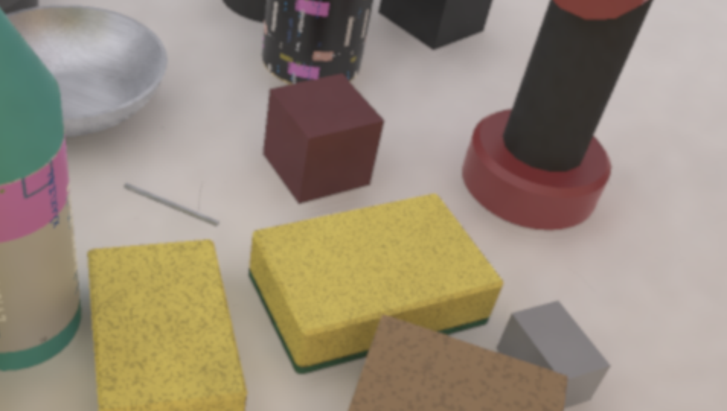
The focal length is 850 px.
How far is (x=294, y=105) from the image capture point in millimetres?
504

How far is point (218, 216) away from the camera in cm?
49.8

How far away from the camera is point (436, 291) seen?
1.427ft

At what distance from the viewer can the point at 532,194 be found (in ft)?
1.683

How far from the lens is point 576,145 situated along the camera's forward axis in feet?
1.681

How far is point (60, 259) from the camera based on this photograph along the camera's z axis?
0.373 metres

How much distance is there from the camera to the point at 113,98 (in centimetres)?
55.9

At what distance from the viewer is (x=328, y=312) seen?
41.2 cm
